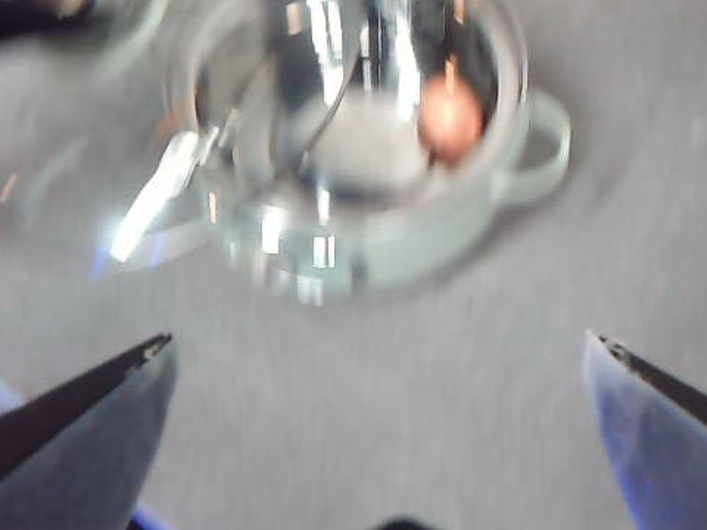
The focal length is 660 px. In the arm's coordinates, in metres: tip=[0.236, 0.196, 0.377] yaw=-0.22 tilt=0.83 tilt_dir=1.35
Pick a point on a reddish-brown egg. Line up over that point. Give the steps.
Reddish-brown egg: pixel (448, 114)
Going straight down, the gripper lands at: (388, 495)
Gap right in the picture: about 0.041 m
Gap up in the picture: about 0.255 m
Picture right, in the arm's axes = (cos(yaw), sin(yaw)) = (cos(-0.22), sin(-0.22)) = (0.976, -0.218)
Picture up, in the arm's axes = (-sin(yaw), cos(yaw)) = (0.218, 0.976)
Move = gap right * picture right + gap up * picture up = 0.041 * (0.976, -0.218) + 0.255 * (0.218, 0.976) = (0.096, 0.240) m
Goal = tip + move = (0.236, 0.196) + (0.096, 0.240) = (0.332, 0.436) m
Distance to move = sqrt(0.096^2 + 0.240^2) = 0.258 m
Lined up before the move (within 0.02 m)? 0.258 >= 0.02, so no
